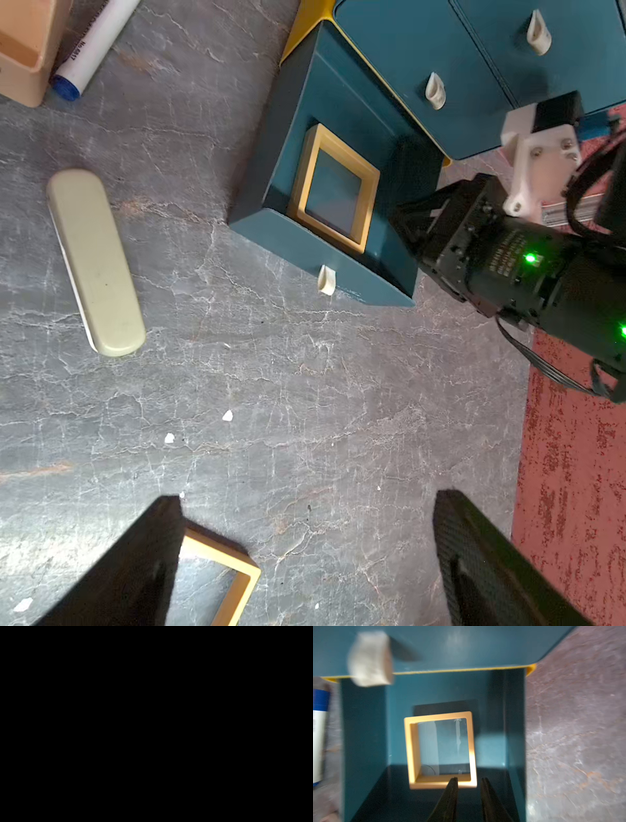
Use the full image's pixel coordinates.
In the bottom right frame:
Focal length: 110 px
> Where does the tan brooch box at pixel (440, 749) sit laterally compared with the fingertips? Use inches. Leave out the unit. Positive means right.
-1.6
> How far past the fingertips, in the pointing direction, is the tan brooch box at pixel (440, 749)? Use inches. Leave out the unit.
2.6
